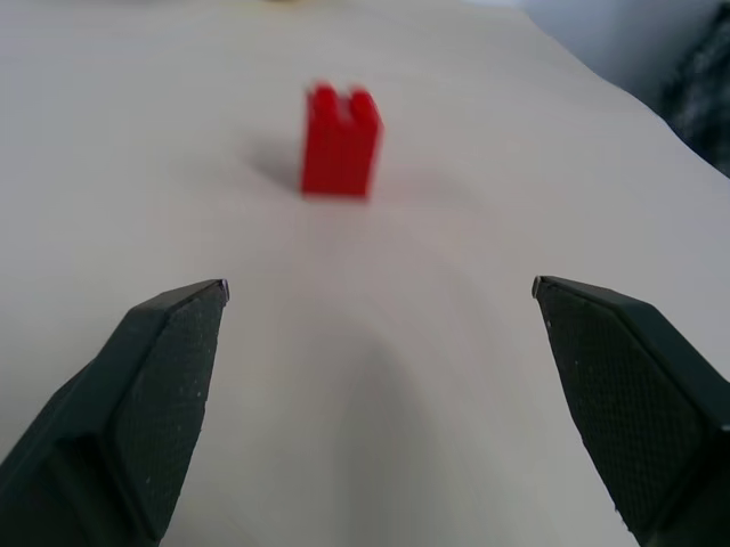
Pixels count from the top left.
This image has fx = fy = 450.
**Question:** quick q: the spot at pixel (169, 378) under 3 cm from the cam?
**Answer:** nope

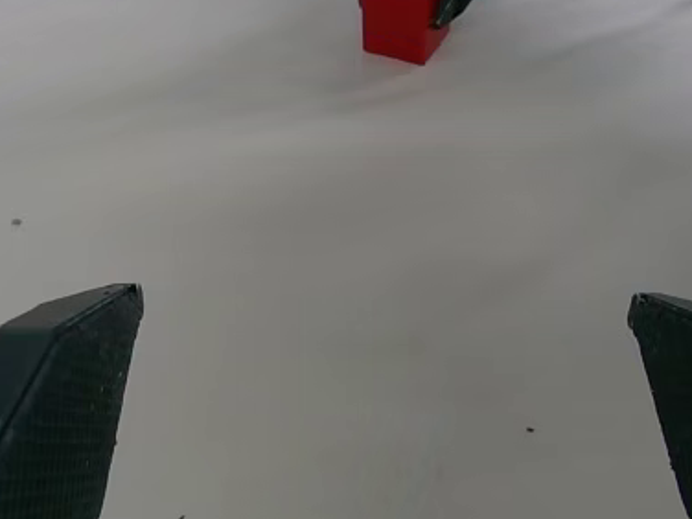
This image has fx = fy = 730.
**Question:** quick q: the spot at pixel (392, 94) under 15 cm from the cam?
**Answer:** nope

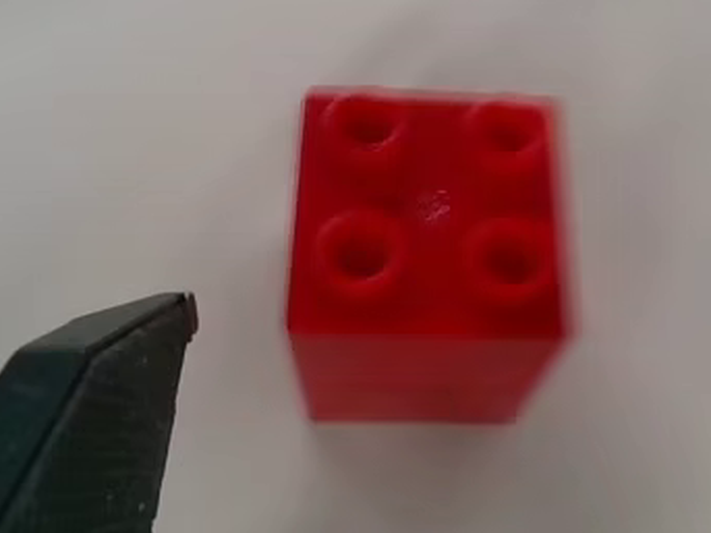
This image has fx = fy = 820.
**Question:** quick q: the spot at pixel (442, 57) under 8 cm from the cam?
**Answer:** nope

